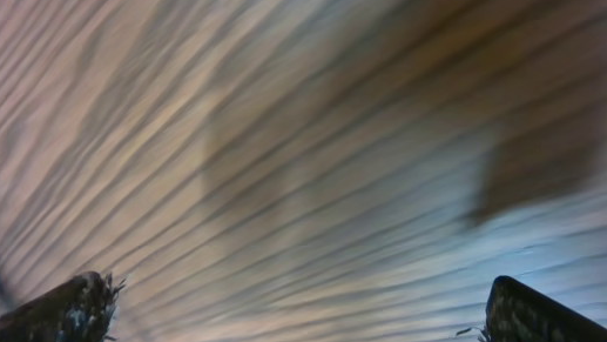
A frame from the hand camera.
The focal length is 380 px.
How far into the scene is pixel column 86, row 92, counting from the camera, in centimetres?
approximately 13.9 cm

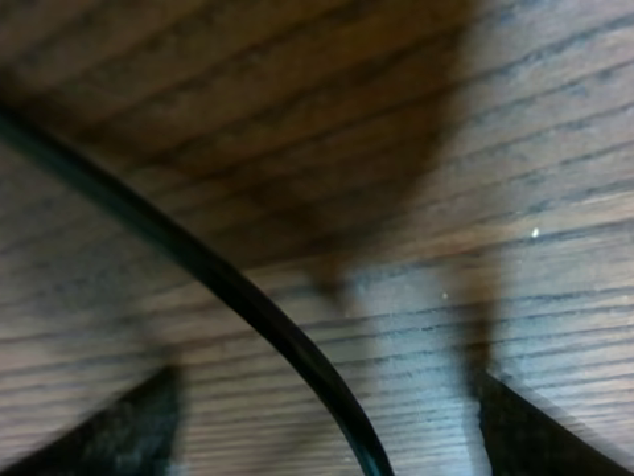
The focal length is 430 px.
How far into the scene is pixel column 107, row 448, counting from the camera, in centimetres?
approximately 6.4 cm

